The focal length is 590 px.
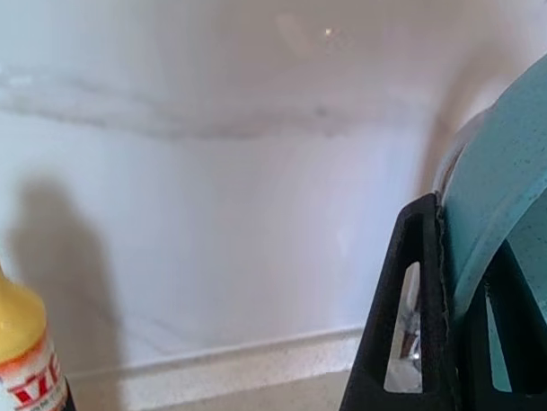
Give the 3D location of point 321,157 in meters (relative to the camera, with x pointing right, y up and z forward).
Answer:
(0.035, 0.034, 0.424)

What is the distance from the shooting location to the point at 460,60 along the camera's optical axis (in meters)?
0.40

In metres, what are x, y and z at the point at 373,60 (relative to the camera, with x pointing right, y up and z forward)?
(0.067, 0.097, 0.391)

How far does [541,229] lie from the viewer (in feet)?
0.47

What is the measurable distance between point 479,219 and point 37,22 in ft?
1.04

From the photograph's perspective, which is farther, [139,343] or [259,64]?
[139,343]

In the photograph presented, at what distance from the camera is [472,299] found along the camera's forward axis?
0.304ft

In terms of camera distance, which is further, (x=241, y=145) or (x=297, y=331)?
(x=297, y=331)

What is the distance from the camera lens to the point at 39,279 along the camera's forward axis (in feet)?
1.43

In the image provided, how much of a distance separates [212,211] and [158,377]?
0.537 feet

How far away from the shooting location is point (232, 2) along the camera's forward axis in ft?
1.17

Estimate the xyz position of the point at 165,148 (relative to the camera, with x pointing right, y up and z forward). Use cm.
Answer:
(-6.7, 3.6, 40.0)

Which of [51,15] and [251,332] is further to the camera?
[251,332]

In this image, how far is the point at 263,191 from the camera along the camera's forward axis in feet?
1.41

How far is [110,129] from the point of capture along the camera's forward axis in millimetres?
387

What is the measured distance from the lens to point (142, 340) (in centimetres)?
48.4

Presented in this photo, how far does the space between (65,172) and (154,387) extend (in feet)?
0.68

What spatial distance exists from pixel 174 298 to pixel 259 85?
181 millimetres

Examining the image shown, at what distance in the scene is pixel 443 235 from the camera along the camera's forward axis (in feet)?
0.35

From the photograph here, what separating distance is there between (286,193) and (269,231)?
35mm

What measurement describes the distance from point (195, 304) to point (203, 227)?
0.07 m
